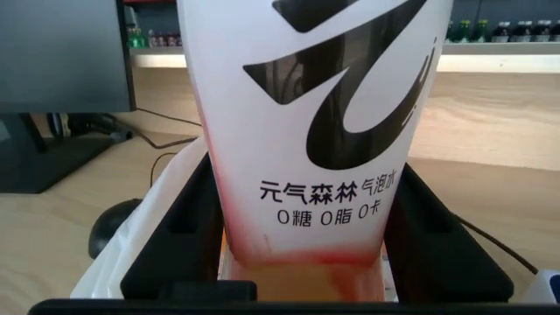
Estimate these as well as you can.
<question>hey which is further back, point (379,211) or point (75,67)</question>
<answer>point (75,67)</answer>
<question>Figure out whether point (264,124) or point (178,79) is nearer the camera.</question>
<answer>point (264,124)</answer>
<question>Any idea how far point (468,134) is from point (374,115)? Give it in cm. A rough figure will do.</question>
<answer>48 centimetres</answer>
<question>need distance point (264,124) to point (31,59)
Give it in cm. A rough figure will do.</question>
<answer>57 centimetres</answer>
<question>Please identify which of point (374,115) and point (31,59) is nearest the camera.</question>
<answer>point (374,115)</answer>
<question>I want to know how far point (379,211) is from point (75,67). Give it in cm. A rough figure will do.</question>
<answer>51 centimetres</answer>
